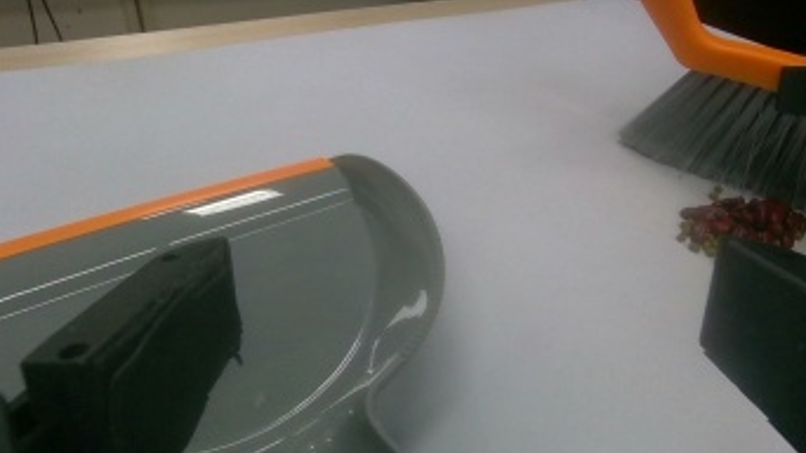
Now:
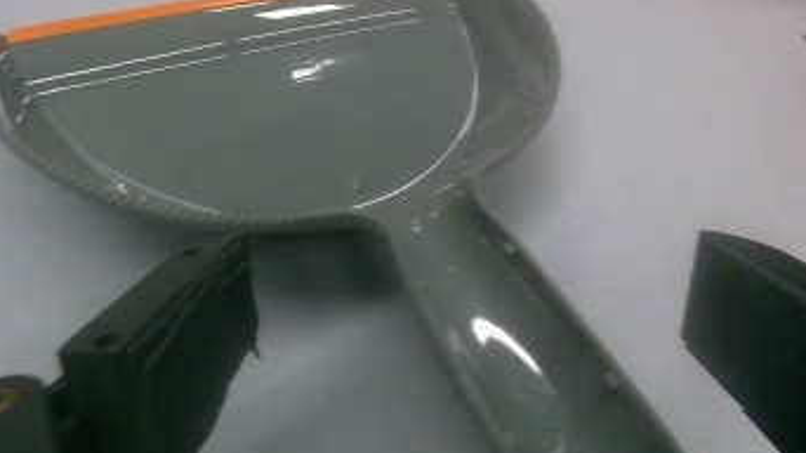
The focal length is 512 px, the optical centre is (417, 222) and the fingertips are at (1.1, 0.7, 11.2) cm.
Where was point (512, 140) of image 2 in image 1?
[404, 345]
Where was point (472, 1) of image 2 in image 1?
[365, 186]
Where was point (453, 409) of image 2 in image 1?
out of view
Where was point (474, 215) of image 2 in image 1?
[369, 439]
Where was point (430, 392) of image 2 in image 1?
out of view
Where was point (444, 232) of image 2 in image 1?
out of view
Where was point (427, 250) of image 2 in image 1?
out of view
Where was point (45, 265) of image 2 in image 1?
out of view
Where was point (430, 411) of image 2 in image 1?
out of view
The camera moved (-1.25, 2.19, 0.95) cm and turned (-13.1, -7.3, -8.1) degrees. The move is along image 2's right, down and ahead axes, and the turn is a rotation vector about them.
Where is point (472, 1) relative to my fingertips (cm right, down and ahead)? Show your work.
Match in image 1: (365, 186)
Lens distortion: small
Corrected for the turn = (365, 186) rotated by (13.1, 7.3, 8.1) degrees = (444, 62)
Disparity in y = 62 - 1 = 61 px
Pixels from centre = 62 - 222 = -160 px
Depth = (focal length * move down - pixels from centre * move ahead) / disparity = (512 * 2.19 - (-160) * 0.95) / 61 = (1121.28 - (-152)) / 61 = 1273.28 / 61 = 20.9 cm
Right of the camera = (x - centre x) * depth / focal length = (472 - 417) * 20.9 / 512 = 2.2 cm
Down from the camera = (y - centre y) * depth / focal length = (1 - 222) * 20.9 / 512 = -9.0 cm
Offset = (right, down, depth) - fingertips = (2.2, -9.0, 20.9) - (1.1, 0.7, 11.2) = (1.1, -9.7, 9.7) cm
Between the fingers? no
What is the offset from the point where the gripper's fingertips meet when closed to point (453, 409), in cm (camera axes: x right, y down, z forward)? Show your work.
Match in image 1: out of view, so can't triangulate
Depth by eye: about 12.5 cm
Right of the camera = (x - centre x) * depth / focal length = (453 - 417) * 12.5 / 512 = 0.9 cm
Down from the camera = (y - centre y) * depth / focal length = (409 - 222) * 12.5 / 512 = 4.6 cm
Offset = (right, down, depth) - fingertips = (0.9, 4.6, 12.5) - (1.1, 0.7, 11.2) = (-0.2, 3.9, 1.3) cm
Between the fingers? no
